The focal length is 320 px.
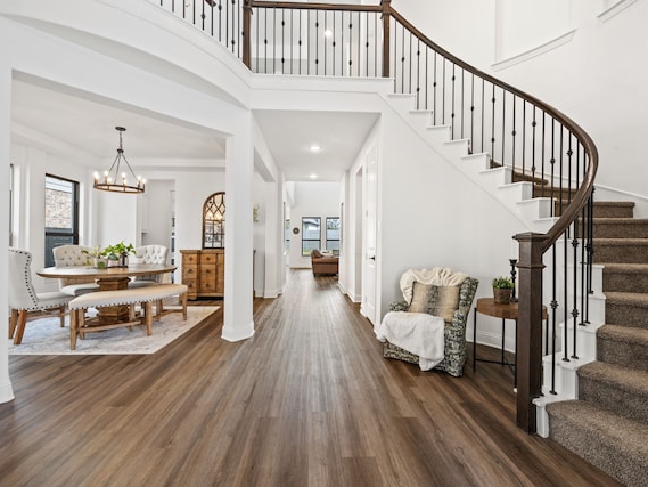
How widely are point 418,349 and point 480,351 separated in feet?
3.00

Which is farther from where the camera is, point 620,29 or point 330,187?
point 330,187

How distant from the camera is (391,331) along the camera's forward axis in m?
2.90

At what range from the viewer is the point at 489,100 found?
4.31 m

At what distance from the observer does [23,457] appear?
1576mm

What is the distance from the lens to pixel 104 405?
6.87 feet

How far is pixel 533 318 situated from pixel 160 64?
3414 millimetres

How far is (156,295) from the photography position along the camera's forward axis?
3.72 m

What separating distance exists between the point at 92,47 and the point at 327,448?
3298mm

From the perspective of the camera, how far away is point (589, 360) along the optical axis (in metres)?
1.95

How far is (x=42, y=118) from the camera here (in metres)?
4.38

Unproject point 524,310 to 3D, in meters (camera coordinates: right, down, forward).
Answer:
(1.18, 0.40, 1.89)

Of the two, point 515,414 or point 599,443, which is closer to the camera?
point 599,443

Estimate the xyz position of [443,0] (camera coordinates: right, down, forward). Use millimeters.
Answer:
(1800, -3651, 4801)

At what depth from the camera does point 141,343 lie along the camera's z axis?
336 centimetres

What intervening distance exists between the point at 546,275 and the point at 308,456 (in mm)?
2646

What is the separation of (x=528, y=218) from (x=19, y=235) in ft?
23.4

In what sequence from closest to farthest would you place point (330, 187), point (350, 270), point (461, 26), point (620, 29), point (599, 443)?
1. point (599, 443)
2. point (620, 29)
3. point (461, 26)
4. point (350, 270)
5. point (330, 187)

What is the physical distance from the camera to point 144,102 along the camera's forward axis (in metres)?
2.85

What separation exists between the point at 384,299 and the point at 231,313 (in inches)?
68.4

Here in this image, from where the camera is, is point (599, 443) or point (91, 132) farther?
point (91, 132)

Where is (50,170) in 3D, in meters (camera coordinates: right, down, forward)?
(-4.83, -1.29, 5.51)

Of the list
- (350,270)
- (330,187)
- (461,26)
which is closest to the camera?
(461,26)
